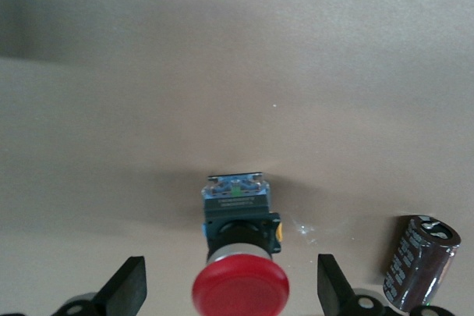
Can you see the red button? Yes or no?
yes
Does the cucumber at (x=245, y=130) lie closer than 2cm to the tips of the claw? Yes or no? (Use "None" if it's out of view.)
None
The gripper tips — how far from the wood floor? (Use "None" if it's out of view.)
None
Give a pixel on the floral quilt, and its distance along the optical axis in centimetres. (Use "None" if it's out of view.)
None
